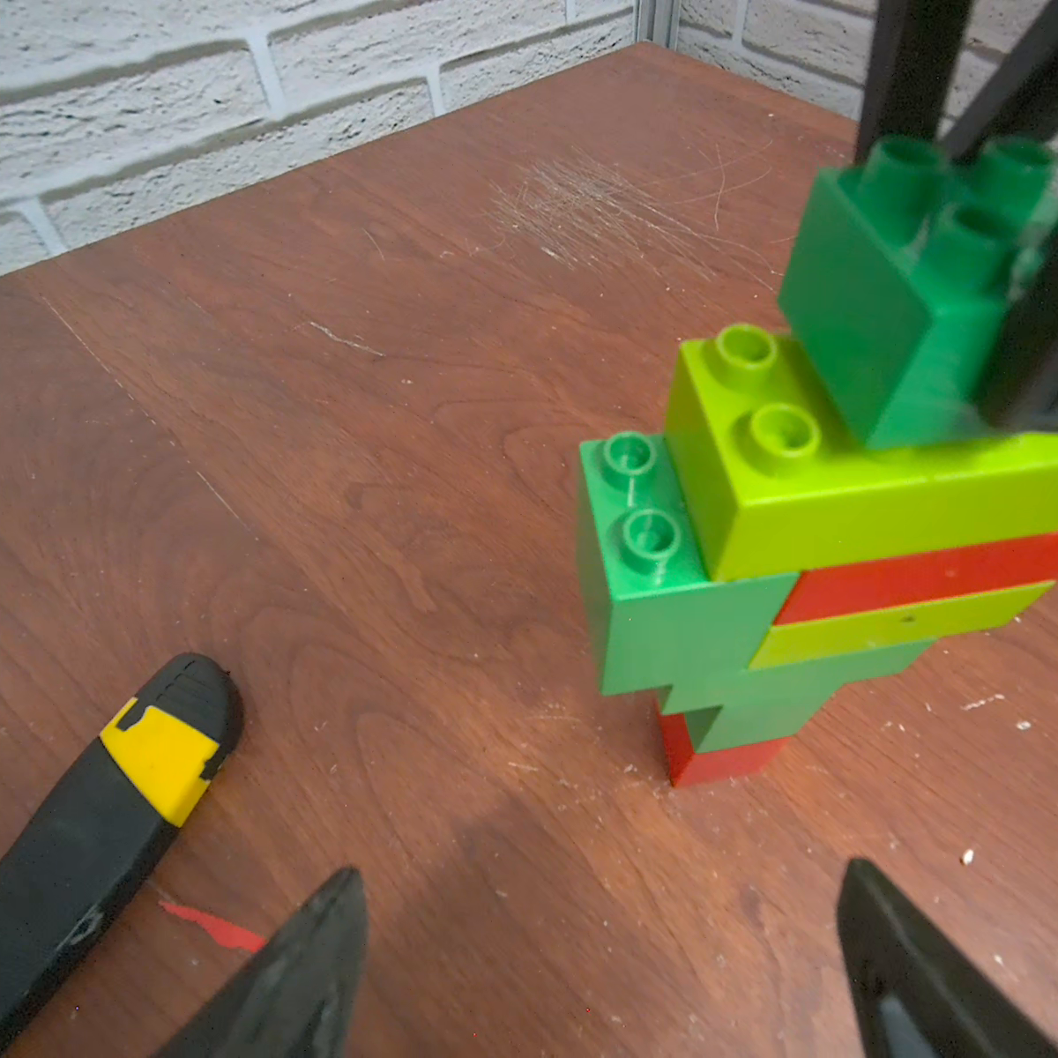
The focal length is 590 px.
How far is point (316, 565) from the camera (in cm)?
24.9
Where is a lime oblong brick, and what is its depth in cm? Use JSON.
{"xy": [794, 501], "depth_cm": 7.6}
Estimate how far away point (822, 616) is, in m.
0.103
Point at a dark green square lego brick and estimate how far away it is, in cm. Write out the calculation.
Location: (677, 626)
Endpoints: (667, 451), (704, 676)
Apparent span = sqrt((704 - 667)**2 + (676 - 451)**2) = 228 px
Physical span ~ 4.1 cm
Distance from the camera = focal length * physical span / apparent span = 590 * 4.1 / 228 = 10.6 cm
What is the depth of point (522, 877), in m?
0.189
